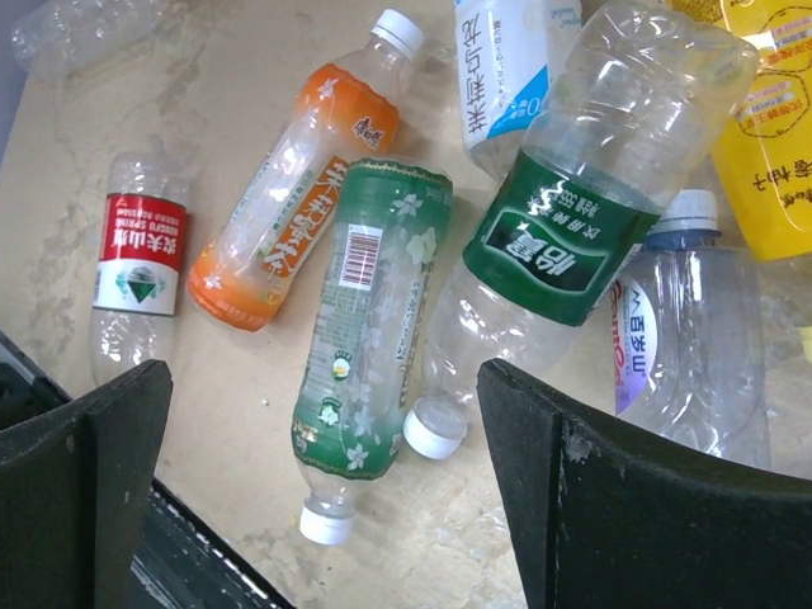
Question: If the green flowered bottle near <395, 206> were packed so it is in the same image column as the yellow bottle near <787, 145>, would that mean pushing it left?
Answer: no

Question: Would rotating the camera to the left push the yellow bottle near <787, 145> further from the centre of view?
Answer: yes

